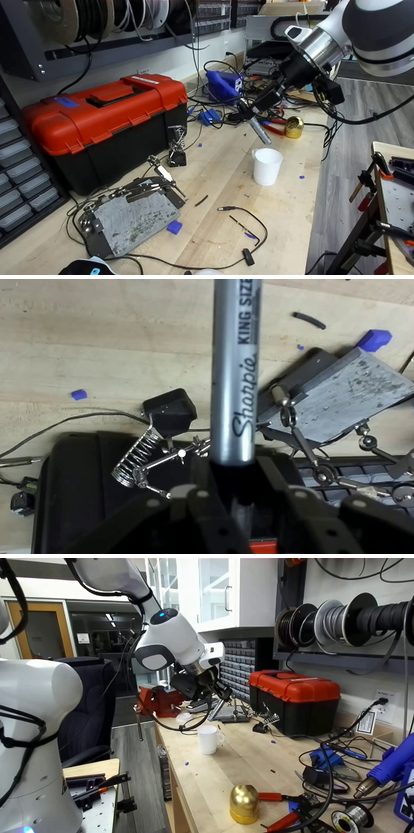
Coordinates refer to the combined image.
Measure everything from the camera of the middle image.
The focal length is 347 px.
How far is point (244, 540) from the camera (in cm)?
9.4
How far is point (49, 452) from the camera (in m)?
0.498
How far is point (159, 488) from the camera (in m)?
0.416
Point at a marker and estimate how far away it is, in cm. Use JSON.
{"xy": [236, 367], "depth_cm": 15.1}
